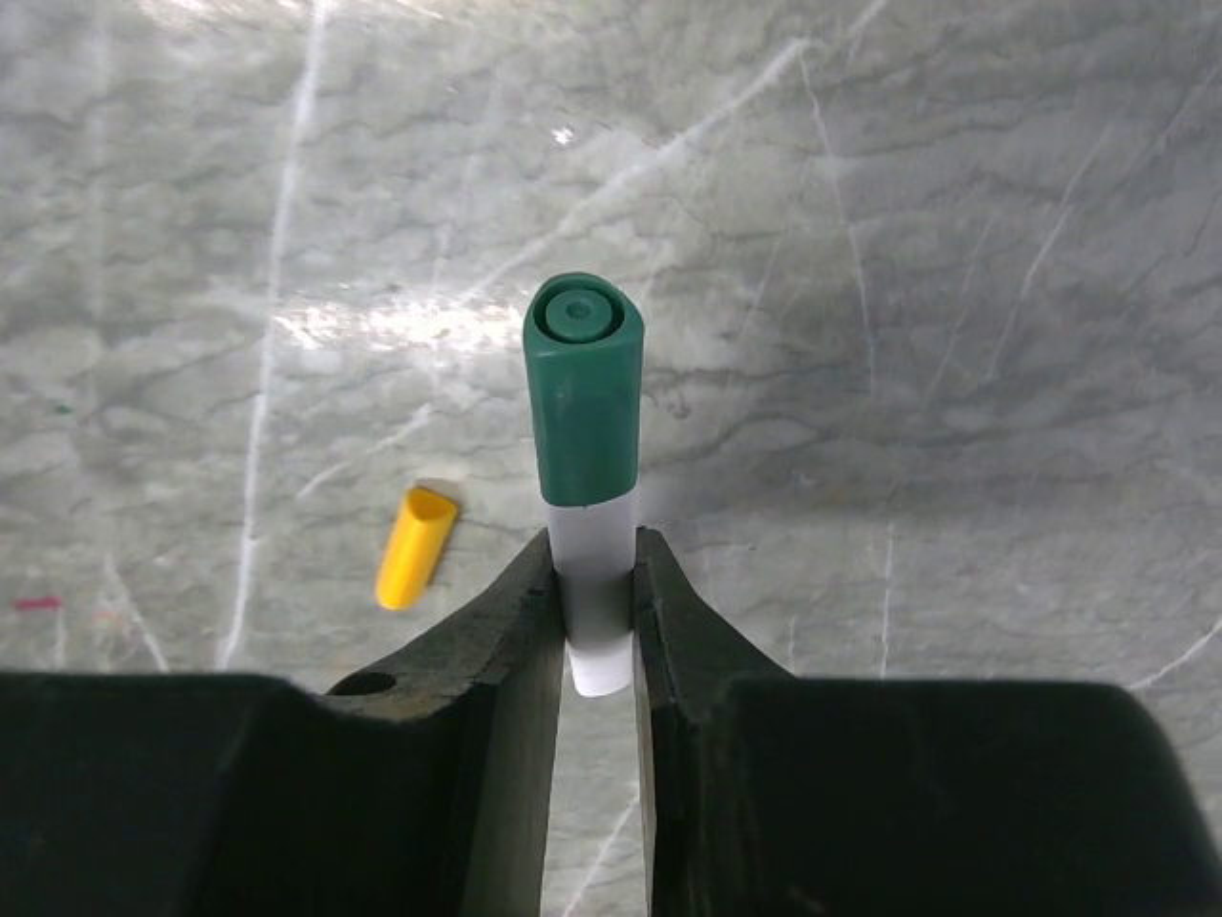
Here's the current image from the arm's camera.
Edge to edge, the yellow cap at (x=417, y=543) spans 0.012 m.
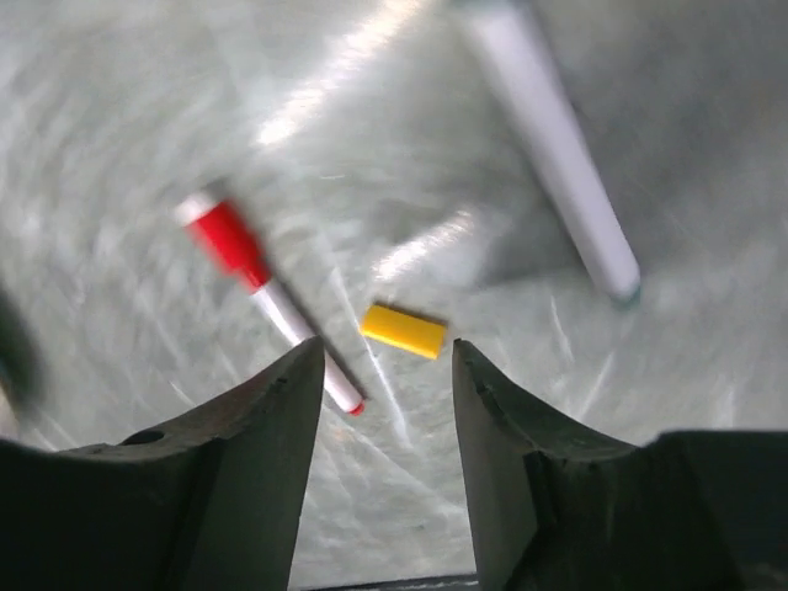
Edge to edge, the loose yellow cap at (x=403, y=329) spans 0.012 m.
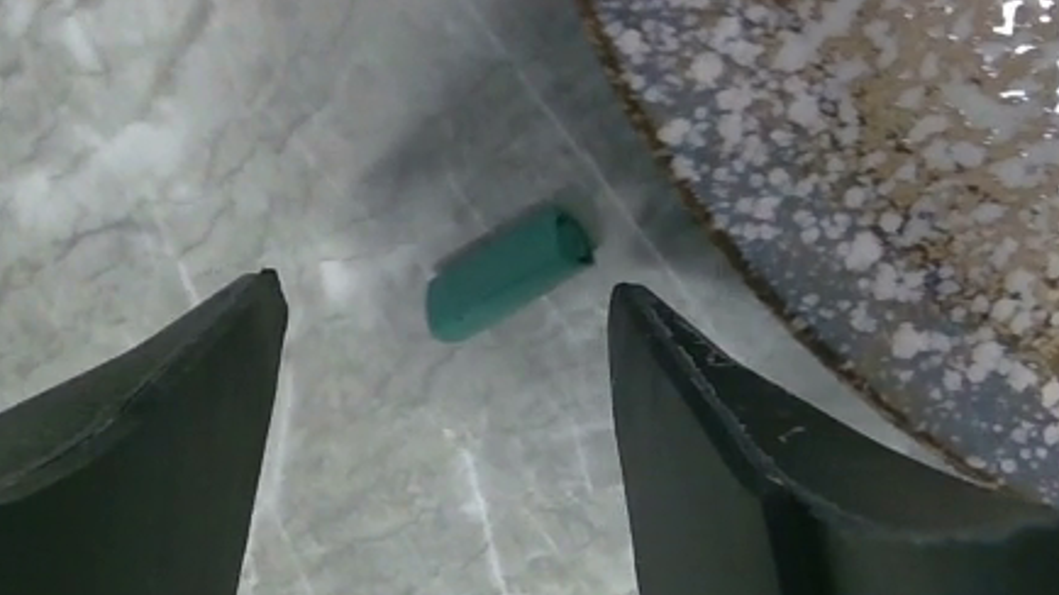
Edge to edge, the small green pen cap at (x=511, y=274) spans 0.014 m.
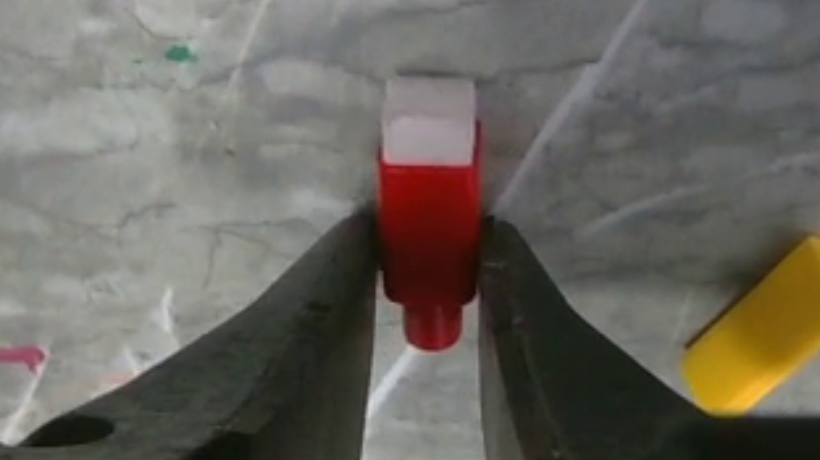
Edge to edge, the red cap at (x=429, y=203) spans 0.013 m.
